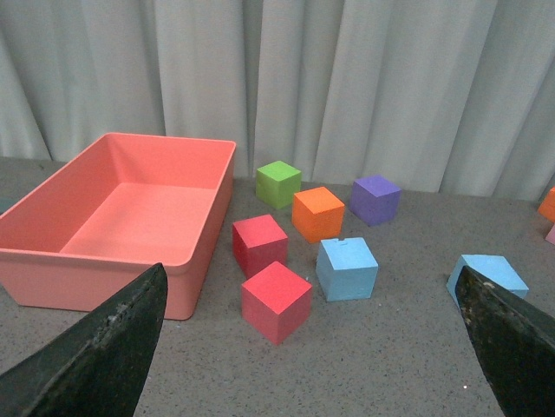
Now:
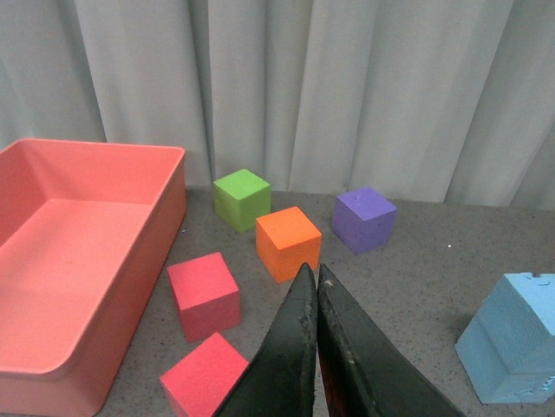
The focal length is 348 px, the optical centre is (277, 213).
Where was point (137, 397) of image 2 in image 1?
[217, 309]
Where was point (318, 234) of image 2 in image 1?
[342, 204]
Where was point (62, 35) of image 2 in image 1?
[144, 54]
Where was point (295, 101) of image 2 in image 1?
[320, 107]
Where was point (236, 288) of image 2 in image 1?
[286, 236]
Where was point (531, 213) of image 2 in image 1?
[509, 201]
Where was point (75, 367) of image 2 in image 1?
[190, 270]
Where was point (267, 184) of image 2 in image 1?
[299, 171]
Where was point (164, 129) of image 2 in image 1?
[215, 129]
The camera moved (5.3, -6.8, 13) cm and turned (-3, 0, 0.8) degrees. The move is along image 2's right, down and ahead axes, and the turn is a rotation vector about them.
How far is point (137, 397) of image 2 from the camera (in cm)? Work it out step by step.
Match in image 1: (217, 309)
Lens distortion: small
Corrected for the turn = (217, 309) rotated by (3, 0, -0.8) degrees = (219, 290)
Parallax in y = 290 - 397 = -107 px
Pixels from centre = 290 - 213 = 77 px
Depth = (focal length * move down - pixels from centre * move ahead) / parallax = (348 * (-6.8) - 77 * 13) / (-107) = (-2366.4 - 1001) / (-107) = -3367.4 / (-107) = 31.5 cm
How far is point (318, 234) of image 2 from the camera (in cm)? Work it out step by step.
Match in image 1: (342, 204)
Lens distortion: small
Corrected for the turn = (342, 204) rotated by (3, 0, -0.8) degrees = (342, 185)
Parallax in y = 185 - 234 = -49 px
Pixels from centre = 185 - 213 = -28 px
Depth = (focal length * move down - pixels from centre * move ahead) / parallax = (348 * (-6.8) - (-28) * 13) / (-49) = (-2366.4 - (-364)) / (-49) = -2002.4 / (-49) = 40.9 cm
